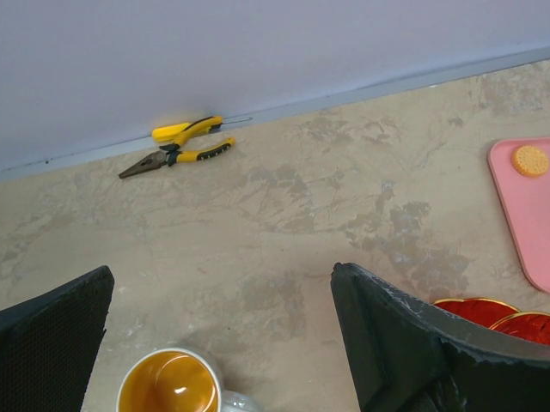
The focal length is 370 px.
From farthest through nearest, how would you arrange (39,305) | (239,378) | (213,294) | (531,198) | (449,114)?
(449,114), (531,198), (213,294), (239,378), (39,305)

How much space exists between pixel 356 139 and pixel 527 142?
253 mm

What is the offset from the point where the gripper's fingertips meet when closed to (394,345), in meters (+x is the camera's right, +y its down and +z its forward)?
(0.050, 0.010, -0.050)

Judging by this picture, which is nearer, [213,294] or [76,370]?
[76,370]

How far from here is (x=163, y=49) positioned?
41.1 centimetres

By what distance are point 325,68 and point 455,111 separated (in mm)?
215

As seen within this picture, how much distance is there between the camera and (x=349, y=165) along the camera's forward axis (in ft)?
1.73

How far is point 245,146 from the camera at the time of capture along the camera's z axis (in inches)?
20.57

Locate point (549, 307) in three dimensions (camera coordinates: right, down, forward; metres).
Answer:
(0.344, 0.128, 0.485)

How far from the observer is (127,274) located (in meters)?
0.44

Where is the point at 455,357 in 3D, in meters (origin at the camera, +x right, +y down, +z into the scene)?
(0.034, 0.029, 0.072)

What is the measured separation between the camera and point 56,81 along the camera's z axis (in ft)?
1.31

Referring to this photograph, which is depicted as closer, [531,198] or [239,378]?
[239,378]

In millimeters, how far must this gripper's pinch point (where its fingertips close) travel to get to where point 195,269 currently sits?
323

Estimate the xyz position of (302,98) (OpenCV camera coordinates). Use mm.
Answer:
(41, -164, 569)

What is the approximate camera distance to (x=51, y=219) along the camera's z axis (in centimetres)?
45.7

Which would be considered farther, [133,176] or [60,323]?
[133,176]

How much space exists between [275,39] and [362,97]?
0.602ft

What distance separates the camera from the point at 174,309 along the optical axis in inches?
17.13

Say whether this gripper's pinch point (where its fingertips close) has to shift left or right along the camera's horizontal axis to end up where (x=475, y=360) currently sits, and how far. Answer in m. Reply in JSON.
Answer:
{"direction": "right", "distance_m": 0.054}

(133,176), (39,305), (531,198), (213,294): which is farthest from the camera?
(531,198)

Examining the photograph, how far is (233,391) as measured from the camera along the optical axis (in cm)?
39.0

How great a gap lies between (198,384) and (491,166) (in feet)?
1.60

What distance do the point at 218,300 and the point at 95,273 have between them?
332 millimetres

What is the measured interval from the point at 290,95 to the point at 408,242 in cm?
26.9

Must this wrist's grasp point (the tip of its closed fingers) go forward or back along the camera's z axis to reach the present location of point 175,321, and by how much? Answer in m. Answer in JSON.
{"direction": "forward", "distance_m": 0.284}

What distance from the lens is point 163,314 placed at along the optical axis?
0.43 meters
